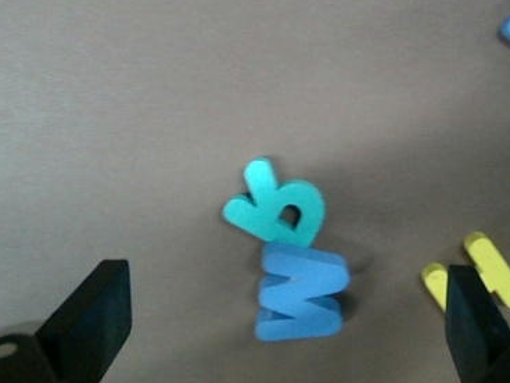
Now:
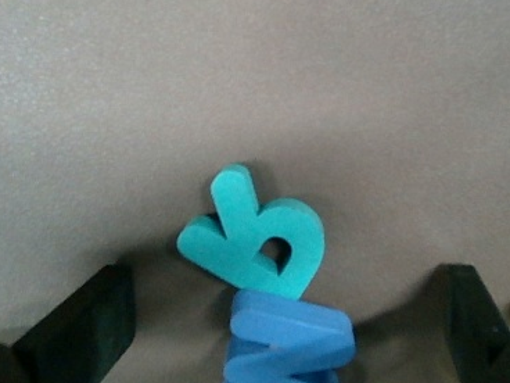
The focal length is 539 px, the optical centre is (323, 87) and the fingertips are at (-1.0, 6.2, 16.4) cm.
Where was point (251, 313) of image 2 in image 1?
[276, 255]
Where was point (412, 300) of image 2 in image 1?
[389, 244]
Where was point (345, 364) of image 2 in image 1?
[343, 289]
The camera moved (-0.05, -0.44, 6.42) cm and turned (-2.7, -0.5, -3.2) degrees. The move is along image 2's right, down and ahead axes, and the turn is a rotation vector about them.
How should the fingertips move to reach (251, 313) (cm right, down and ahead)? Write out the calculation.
Match in image 1: (276, 255)
Lens distortion: small
Without the rotation = (276, 255) rotated by (2.7, 0.5, 3.2) degrees = (273, 225)
Disparity in y = 225 − 313 = -88 px
Pixels from centre = 225 − 87 = 138 px
Depth = (focal length × move down − pixels from centre × move ahead) / disparity = (539 × (-0.44) − 138 × 6.42) / (-88) = (-237.16 − 885.96) / (-88) = -1123.12 / (-88) = 12.8 cm
Right of the camera = (x − centre x) × depth / focal length = (251 − 323) × 12.8 / 539 = -1.7 cm
Down from the camera = (y − centre y) × depth / focal length = (313 − 87) × 12.8 / 539 = 5.4 cm
From the fingertips = (right, down, depth) − fingertips = (-1.7, 5.4, 12.8) − (-1.0, 6.2, 16.4) = (-0.7, -0.8, -3.6) cm
Would closing now pinch that exact spot? maybe
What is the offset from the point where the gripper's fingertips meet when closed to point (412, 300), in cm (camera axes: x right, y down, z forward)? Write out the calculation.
Match in image 1: (389, 244)
Lens distortion: small
Without the rotation = (389, 244) rotated by (2.7, 0.5, 3.2) degrees = (385, 220)
Disparity in y = 220 − 300 = -80 px
Pixels from centre = 220 − 87 = 133 px
Depth = (focal length × move down − pixels from centre × move ahead) / disparity = (539 × (-0.44) − 133 × 6.42) / (-80) = (-237.16 − 853.86) / (-80) = -1091.02 / (-80) = 13.6 cm
Right of the camera = (x − centre x) × depth / focal length = (412 − 323) × 13.6 / 539 = 2.2 cm
Down from the camera = (y − centre y) × depth / focal length = (300 − 87) × 13.6 / 539 = 5.4 cm
From the fingertips = (right, down, depth) − fingertips = (2.2, 5.4, 13.6) − (-1.0, 6.2, 16.4) = (3.2, -0.8, -2.8) cm
Would closing now pinch that exact spot? maybe
